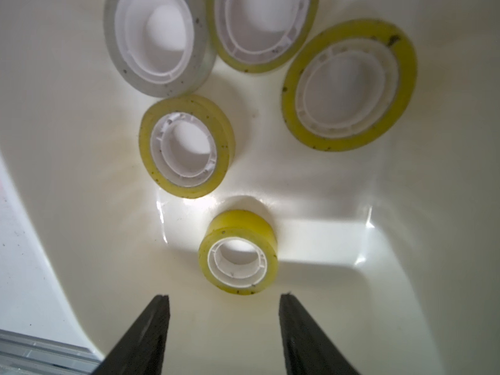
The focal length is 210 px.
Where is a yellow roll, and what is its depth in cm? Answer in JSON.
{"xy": [239, 228], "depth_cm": 11.7}
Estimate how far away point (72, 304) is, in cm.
9.5
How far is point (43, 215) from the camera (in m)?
0.083
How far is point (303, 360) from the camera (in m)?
0.070
